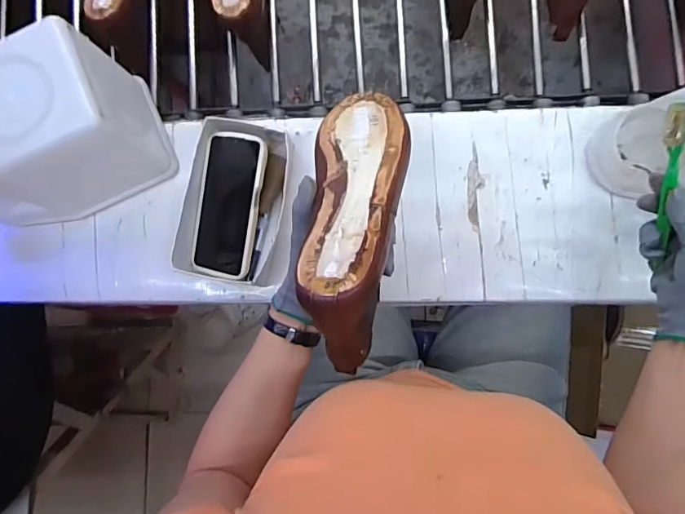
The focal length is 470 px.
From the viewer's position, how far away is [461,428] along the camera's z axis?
334 mm

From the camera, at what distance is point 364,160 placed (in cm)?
37.5

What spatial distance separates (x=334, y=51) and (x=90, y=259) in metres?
0.52

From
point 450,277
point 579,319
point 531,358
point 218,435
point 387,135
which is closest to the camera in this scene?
point 387,135

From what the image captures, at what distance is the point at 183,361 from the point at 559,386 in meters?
1.07

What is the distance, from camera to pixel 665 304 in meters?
0.42

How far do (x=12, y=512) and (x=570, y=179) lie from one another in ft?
3.16

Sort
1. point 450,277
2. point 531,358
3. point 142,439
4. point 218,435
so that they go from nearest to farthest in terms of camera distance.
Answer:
point 218,435
point 450,277
point 531,358
point 142,439

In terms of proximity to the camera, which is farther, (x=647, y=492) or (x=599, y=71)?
(x=599, y=71)

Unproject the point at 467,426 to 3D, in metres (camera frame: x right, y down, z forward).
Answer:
(0.090, 0.122, 0.335)

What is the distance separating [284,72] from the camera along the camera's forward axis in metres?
0.83

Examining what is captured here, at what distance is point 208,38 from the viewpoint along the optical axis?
66.2 cm

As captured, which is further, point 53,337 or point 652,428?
point 53,337

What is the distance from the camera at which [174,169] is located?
59.3cm

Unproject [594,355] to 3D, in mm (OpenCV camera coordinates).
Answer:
(508, 198, 938)

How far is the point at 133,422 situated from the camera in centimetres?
138.7

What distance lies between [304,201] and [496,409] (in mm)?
218

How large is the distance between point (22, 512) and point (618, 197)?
3.296 feet

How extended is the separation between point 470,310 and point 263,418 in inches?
14.45

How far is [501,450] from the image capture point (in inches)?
12.64

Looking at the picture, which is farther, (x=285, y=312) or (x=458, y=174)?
(x=458, y=174)

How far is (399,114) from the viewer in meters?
0.41

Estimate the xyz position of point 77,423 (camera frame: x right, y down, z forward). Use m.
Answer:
(-0.531, 0.335, 0.940)
